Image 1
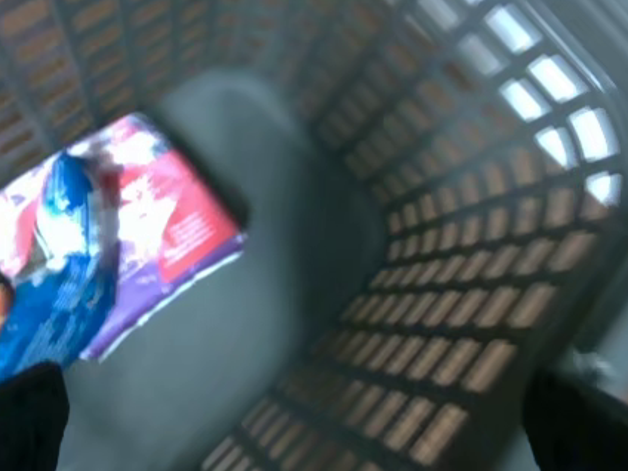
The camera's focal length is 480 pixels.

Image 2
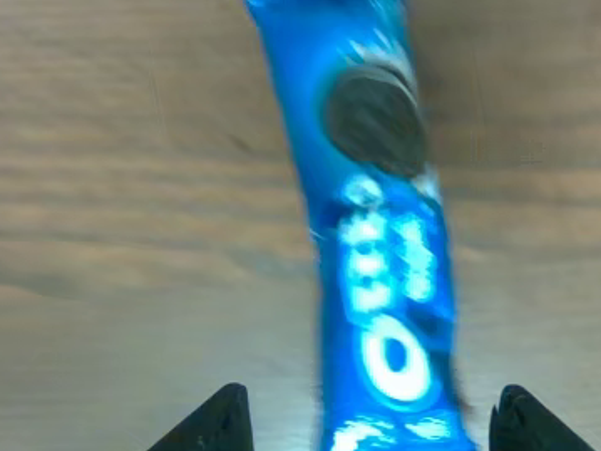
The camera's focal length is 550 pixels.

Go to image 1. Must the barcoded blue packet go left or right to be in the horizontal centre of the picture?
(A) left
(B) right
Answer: B
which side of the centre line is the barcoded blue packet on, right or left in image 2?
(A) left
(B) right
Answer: B
